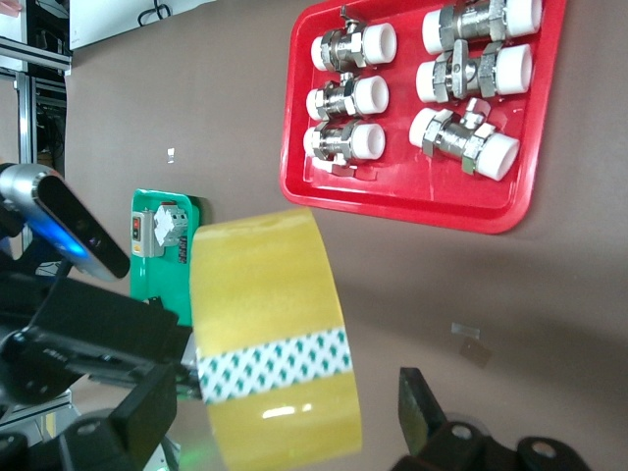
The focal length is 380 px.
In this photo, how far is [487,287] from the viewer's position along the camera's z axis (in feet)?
1.31

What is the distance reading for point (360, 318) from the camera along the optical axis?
1.668 feet

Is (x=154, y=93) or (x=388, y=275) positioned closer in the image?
(x=388, y=275)

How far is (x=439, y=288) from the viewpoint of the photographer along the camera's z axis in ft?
1.43

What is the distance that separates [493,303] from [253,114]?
18.03 inches

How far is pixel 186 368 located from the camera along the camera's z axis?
0.25 m

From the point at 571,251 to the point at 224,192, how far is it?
53.6cm

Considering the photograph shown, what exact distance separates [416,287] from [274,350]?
331 millimetres

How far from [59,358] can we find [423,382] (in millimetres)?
237

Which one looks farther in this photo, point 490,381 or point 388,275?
point 388,275

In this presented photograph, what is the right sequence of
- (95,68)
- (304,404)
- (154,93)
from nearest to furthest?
(304,404)
(154,93)
(95,68)

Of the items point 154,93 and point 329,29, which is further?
point 154,93

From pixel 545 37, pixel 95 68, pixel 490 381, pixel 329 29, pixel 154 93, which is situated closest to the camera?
pixel 545 37

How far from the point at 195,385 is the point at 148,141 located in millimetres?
758

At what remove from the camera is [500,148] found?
34.3 cm

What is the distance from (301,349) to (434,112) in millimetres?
311

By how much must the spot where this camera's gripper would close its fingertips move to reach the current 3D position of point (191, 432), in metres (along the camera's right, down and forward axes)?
(-0.260, 0.365, 0.655)

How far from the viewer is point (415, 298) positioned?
455 millimetres

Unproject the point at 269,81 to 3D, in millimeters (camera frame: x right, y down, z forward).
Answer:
(-74, -244, 595)

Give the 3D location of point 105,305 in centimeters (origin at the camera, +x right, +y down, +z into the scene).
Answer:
(-13.7, 4.4, 24.4)

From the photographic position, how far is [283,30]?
569 mm

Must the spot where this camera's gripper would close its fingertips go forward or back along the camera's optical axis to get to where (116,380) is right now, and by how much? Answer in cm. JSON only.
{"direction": "forward", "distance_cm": 9.6}

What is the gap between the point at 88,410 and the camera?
1242mm

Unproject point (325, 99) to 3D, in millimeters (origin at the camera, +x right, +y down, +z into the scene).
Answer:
(11, -167, 462)

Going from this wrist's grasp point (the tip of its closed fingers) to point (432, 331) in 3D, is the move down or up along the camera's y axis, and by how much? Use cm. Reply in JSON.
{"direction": "down", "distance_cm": 5.0}

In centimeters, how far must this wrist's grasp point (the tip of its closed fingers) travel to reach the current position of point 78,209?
17.5

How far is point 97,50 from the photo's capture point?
102.8 centimetres
